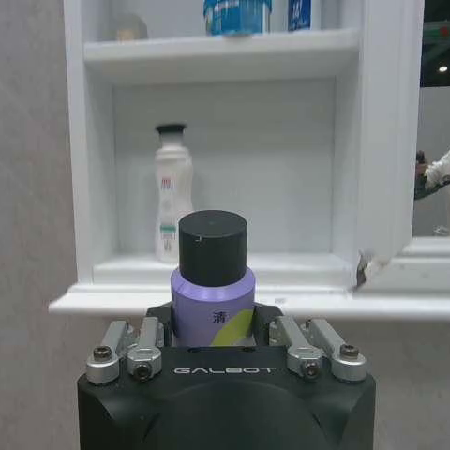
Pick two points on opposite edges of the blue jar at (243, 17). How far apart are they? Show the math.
True size: about 6.2 cm
Endpoints: (204, 17), (269, 17)
Apparent size = 269 - 204 = 65 px
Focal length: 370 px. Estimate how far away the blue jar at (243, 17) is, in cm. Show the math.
Distance from the camera = focal length * true size / apparent size = 370 * 6.2 / 65 = 35.3 cm
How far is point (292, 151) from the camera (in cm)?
44.4
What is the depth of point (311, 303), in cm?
34.6
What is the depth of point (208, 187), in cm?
46.1
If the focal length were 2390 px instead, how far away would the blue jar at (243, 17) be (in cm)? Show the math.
Distance from the camera = focal length * true size / apparent size = 2390 * 6.2 / 65 = 228.0 cm
